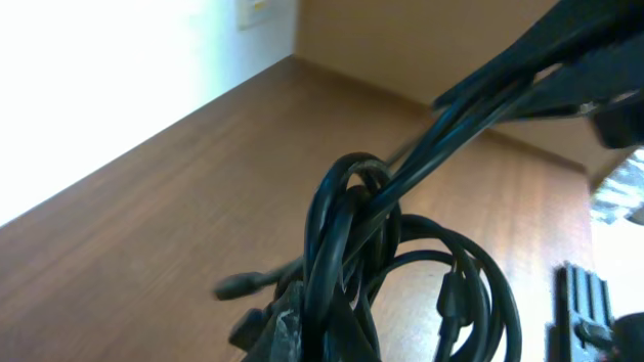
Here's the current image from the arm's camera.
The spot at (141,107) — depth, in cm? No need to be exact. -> About 59cm.
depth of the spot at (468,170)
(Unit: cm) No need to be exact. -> About 70cm.
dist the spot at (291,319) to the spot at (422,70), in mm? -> About 860mm.
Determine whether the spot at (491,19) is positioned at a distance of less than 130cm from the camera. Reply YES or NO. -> YES.
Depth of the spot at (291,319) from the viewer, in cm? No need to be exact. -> About 7cm.
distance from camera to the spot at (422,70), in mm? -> About 832mm.
